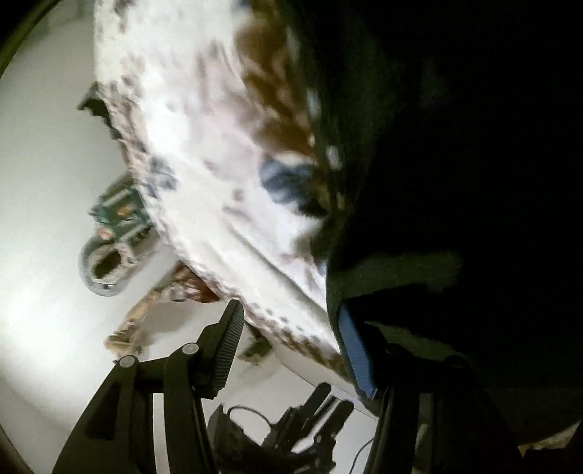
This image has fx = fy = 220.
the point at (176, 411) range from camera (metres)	0.05
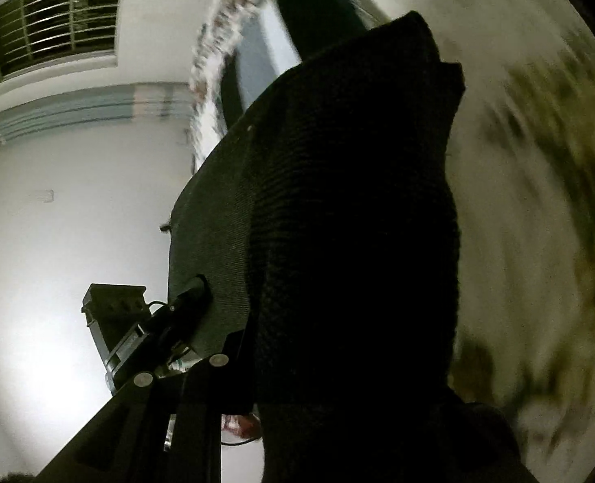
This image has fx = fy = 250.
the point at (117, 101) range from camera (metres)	1.16
